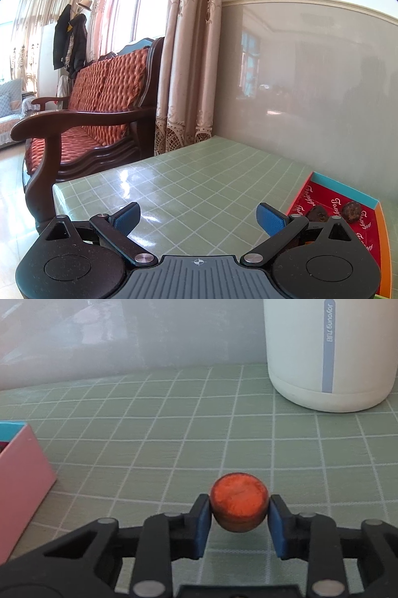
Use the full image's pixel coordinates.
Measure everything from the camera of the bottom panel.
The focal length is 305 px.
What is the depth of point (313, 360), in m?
0.229
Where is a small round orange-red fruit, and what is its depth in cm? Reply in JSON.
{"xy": [239, 502], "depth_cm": 11.9}
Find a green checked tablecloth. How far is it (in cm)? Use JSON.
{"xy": [369, 471], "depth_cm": 19.7}
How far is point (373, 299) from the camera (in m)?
0.195
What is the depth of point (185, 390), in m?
0.312
